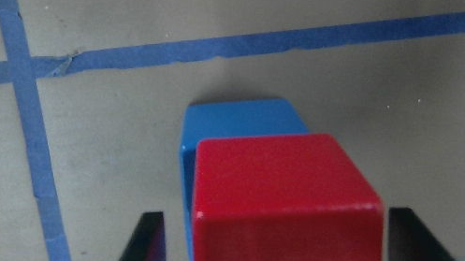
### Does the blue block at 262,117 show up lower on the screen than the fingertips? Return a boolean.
False.

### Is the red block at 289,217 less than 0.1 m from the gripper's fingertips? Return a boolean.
True

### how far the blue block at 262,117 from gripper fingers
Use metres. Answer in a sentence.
I estimate 0.042 m.

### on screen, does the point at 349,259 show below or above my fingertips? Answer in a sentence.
The point at 349,259 appears below the fingertips in the photo.

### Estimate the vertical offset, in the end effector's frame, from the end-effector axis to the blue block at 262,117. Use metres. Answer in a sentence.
The gripper should go 0.035 m up.

